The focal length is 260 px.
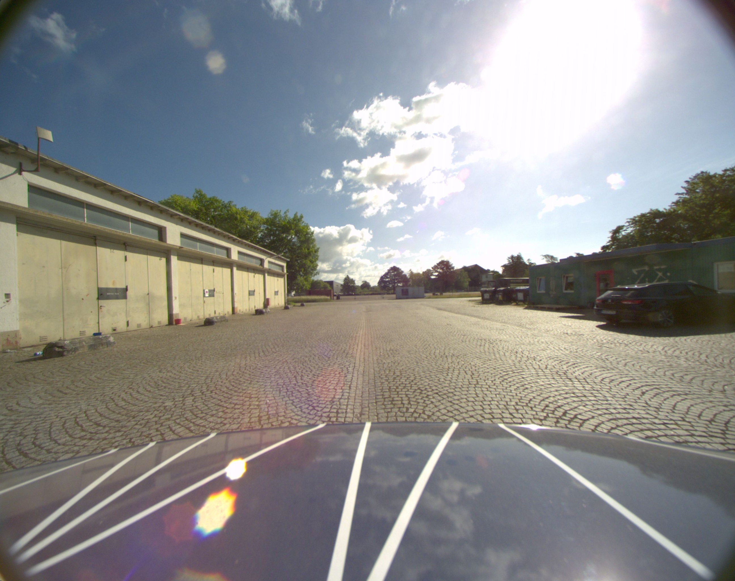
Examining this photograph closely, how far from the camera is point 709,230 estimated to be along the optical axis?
2918 cm

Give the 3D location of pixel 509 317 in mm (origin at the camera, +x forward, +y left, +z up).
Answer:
(13361, -7256, -1261)

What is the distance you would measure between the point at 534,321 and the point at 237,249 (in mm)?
19491

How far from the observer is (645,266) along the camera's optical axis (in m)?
12.2

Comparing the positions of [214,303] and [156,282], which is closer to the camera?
[156,282]

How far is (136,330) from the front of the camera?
35.7ft

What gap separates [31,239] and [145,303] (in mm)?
4314

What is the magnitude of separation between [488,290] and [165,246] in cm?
2477

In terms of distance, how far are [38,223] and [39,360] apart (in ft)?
13.7

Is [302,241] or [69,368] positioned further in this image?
[302,241]

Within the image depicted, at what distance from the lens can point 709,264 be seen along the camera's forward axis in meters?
10.0

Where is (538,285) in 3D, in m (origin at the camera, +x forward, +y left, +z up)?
(19.69, -12.97, 0.60)

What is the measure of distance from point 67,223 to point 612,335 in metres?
17.4

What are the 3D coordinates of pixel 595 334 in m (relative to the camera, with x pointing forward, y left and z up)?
(8.28, -7.25, -1.31)

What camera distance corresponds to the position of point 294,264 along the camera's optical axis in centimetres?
3285

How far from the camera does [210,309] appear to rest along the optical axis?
52.5ft

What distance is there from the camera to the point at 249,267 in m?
21.2

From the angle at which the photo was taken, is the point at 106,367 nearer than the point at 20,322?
Yes

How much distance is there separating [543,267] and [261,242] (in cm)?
3057

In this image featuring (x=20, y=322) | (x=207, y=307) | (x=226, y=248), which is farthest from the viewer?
(x=226, y=248)

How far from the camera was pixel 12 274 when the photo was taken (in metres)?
7.05

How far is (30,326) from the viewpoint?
7.48 m

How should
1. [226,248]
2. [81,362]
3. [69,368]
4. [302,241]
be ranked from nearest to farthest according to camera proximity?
[69,368] → [81,362] → [226,248] → [302,241]
